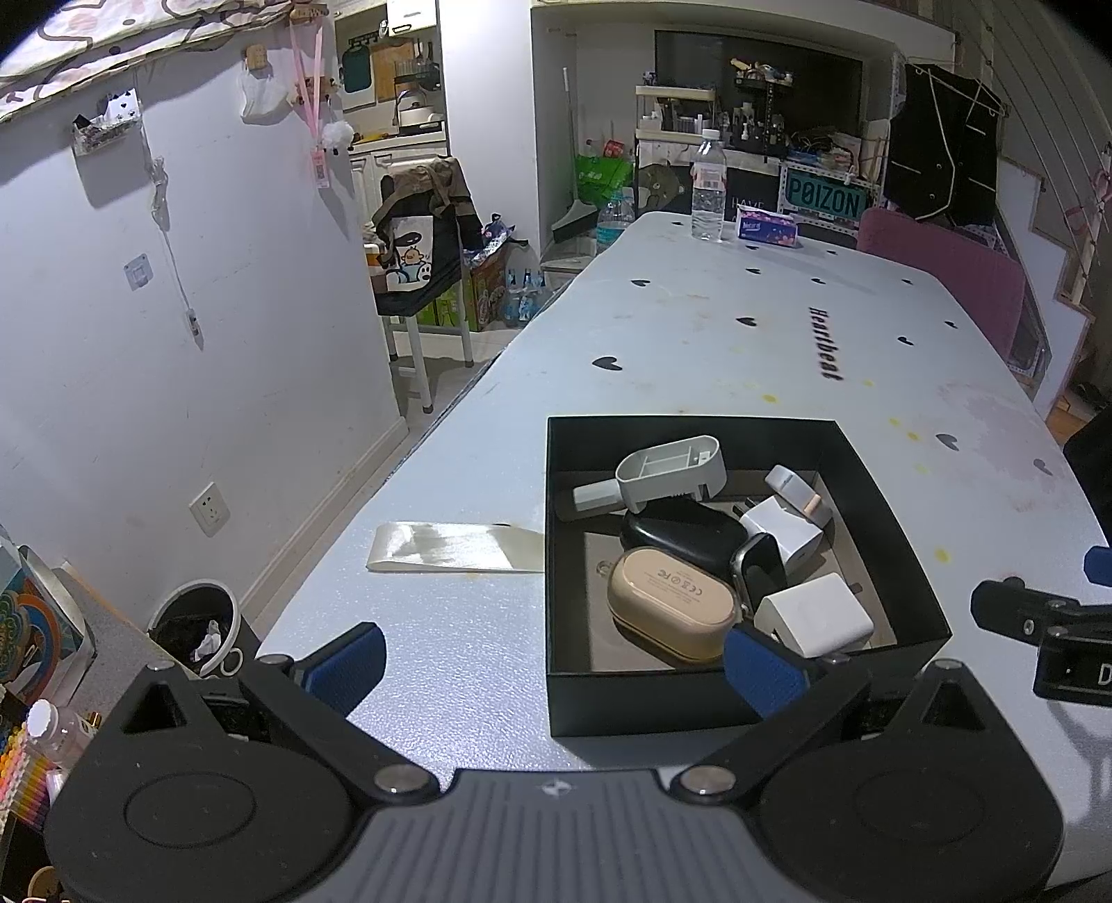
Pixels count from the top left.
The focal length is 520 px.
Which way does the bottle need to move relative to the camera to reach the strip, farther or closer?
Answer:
closer
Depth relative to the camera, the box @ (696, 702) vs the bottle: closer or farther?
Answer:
closer
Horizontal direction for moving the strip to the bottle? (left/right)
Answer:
right
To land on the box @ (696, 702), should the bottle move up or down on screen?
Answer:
down
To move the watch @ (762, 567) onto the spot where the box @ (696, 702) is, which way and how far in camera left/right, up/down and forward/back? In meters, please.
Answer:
left 0.053 m; down 0.054 m; back 0.059 m
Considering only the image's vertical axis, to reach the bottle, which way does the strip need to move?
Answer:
up
